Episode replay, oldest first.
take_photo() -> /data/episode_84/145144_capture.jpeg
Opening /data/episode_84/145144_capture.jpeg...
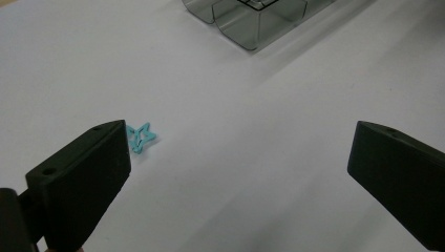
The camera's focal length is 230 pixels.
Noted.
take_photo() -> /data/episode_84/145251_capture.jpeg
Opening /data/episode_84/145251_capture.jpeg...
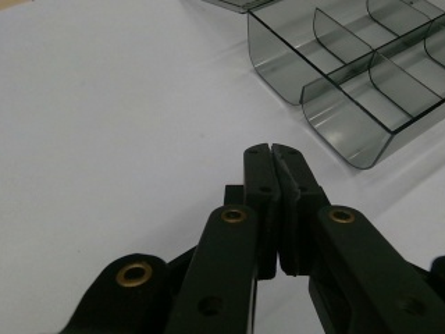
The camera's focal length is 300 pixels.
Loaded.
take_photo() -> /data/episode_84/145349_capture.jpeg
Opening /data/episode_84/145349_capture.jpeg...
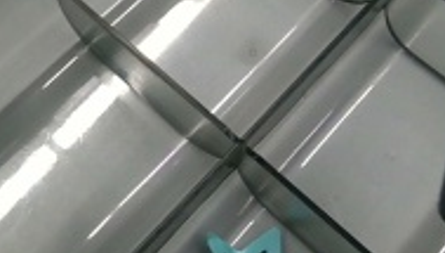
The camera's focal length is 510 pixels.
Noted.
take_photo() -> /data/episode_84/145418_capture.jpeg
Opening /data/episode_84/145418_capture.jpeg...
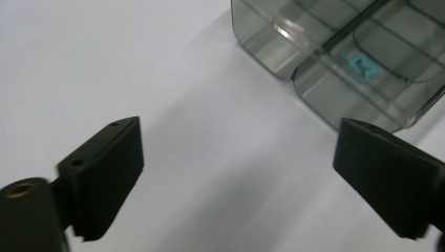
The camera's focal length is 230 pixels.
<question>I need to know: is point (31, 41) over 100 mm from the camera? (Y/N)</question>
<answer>Y</answer>
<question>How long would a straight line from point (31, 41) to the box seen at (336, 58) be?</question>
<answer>253 mm</answer>
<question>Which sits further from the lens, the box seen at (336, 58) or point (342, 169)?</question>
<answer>the box seen at (336, 58)</answer>
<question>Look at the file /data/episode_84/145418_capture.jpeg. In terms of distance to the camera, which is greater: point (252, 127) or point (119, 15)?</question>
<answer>point (119, 15)</answer>
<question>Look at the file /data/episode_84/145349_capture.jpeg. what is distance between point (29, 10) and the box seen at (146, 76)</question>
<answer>49 mm</answer>
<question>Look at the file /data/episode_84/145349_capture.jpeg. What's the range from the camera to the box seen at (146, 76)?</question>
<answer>118 mm</answer>
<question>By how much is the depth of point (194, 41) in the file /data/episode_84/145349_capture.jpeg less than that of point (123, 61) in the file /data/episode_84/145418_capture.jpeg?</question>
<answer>40 mm</answer>
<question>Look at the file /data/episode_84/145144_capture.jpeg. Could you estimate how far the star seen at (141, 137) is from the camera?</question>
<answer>172 mm</answer>
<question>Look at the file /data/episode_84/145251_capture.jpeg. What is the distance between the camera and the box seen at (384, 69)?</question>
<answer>192 mm</answer>
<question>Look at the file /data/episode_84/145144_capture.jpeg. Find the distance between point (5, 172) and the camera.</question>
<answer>168 mm</answer>
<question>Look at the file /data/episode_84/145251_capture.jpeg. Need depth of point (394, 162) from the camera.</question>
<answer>178 mm</answer>
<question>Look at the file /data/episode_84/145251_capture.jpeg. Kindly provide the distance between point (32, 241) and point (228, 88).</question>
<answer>153 mm</answer>
